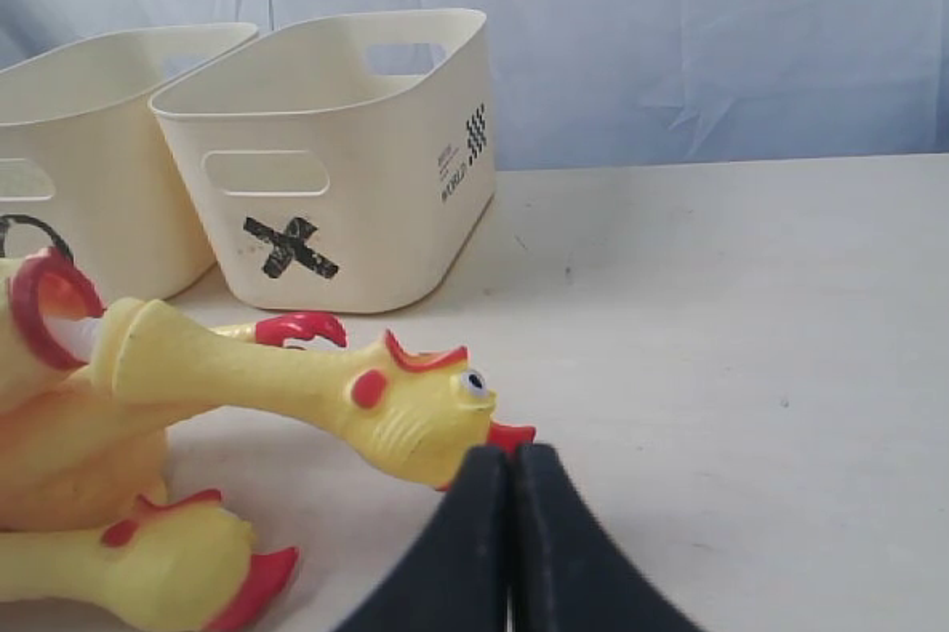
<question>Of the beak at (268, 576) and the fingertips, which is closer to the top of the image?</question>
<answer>the fingertips</answer>
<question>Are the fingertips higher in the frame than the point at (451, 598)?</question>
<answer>yes</answer>
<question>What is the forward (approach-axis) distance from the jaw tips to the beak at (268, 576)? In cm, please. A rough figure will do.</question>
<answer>around 17 centimeters</answer>
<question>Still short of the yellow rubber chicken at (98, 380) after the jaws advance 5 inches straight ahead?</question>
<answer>yes</answer>
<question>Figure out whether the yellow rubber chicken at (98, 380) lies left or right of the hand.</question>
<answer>left</answer>
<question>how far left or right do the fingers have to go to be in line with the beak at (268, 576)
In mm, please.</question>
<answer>left: 99 millimeters</answer>
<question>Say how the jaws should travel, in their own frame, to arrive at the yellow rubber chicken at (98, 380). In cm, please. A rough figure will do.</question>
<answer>left: 15 centimeters, down: 6 centimeters and forward: 17 centimeters</answer>
